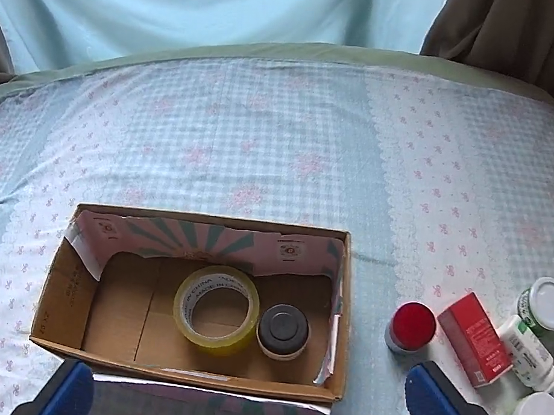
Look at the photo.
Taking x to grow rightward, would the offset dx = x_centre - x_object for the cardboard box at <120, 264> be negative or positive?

Positive.

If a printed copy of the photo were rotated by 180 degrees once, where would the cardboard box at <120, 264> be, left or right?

Right.

